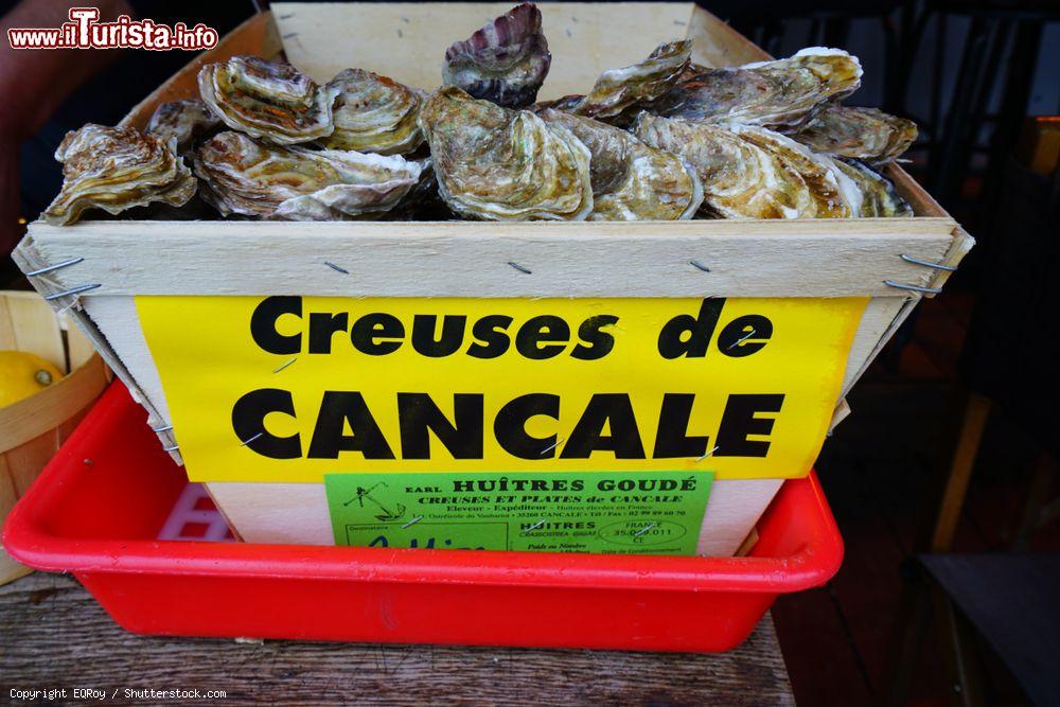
Ignoring perspective, which is bigger, the wooden slat at pixel (493, 258) or the green label?
A: the green label
B: the wooden slat
-> B
Check the length of the oyster at pixel (299, 180).
A: 4.5 cm
B: 8.8 cm
C: 2.3 cm
-> B
Tell me which of the wooden slat at pixel (493, 258) and the green label is more distant from the lens.
A: the green label
B: the wooden slat
-> A
Estimate depth: the oyster at pixel (299, 180).
A: 20.5 cm
B: 40.7 cm
C: 80.9 cm
D: 10.3 cm
-> B
